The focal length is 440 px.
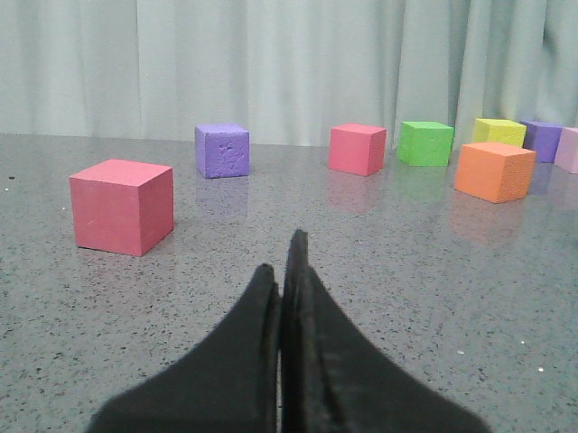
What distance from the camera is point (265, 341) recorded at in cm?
8.4

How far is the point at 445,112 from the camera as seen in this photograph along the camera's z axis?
30.32 inches

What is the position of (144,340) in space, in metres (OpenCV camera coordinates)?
(-0.085, 0.084, 0.260)

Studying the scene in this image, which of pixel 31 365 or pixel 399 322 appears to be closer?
pixel 31 365

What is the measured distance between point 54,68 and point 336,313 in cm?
77.7

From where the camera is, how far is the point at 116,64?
28.40 inches

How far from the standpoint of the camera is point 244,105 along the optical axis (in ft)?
2.459

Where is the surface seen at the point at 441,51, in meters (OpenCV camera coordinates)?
(0.250, -0.239, 0.735)

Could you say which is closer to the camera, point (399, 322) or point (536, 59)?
point (399, 322)

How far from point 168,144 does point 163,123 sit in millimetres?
47

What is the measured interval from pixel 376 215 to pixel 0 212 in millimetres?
371

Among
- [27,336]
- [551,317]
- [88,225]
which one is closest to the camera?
[27,336]

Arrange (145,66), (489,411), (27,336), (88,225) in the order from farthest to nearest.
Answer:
(145,66), (88,225), (27,336), (489,411)

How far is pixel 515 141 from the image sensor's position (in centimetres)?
72.3

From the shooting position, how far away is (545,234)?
0.439 meters

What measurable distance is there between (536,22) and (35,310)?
2.636 feet

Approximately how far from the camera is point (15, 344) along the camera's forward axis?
9.89 inches

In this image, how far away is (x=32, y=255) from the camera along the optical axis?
13.77 inches

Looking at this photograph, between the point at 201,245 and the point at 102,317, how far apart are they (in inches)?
4.50

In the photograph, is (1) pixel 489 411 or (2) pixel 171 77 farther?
(2) pixel 171 77

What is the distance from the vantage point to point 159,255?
1.181 ft

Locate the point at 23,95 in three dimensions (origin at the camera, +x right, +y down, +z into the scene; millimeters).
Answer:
(-437, -167, 735)

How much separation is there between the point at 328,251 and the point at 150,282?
148mm
